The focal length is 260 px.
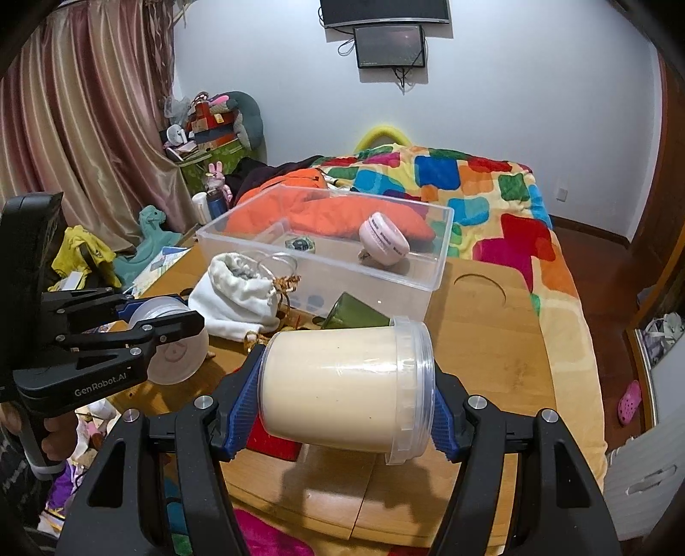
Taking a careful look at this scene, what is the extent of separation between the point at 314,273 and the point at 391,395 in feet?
0.510

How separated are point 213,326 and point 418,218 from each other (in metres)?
0.269

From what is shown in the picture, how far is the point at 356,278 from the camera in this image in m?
0.206

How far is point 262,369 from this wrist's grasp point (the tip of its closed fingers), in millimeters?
46

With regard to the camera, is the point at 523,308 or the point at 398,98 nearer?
the point at 523,308

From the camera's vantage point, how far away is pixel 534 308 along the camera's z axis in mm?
252

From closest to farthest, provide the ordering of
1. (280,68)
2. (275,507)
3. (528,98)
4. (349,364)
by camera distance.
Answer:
(349,364), (275,507), (528,98), (280,68)

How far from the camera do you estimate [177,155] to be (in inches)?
58.19

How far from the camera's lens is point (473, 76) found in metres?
1.029

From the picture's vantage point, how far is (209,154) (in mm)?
1426

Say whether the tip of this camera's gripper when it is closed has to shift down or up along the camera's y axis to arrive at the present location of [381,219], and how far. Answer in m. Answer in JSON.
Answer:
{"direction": "up", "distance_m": 0.109}

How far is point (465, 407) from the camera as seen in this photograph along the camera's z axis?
2.74 inches

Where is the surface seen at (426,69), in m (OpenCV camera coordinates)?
(0.519, -1.264, 1.102)

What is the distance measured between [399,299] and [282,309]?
129mm

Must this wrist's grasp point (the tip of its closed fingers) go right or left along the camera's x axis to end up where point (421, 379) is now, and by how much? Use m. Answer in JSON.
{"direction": "right", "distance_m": 0.027}

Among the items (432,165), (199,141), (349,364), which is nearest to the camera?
(349,364)

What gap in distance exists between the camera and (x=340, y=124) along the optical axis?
1533 mm

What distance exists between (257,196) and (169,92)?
2.159 m

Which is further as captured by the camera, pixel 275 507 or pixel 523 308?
pixel 523 308

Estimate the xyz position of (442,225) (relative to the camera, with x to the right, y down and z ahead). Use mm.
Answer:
(133, -75, 313)

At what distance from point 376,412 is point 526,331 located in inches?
9.59

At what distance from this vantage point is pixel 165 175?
1499 millimetres

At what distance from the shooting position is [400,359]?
3.43 inches

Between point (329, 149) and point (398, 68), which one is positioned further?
point (329, 149)

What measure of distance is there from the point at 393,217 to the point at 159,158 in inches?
75.38

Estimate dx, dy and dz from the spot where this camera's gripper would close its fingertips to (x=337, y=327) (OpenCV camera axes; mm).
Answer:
(-1, -5, 66)

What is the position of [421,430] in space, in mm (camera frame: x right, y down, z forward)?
(29, 50, 77)
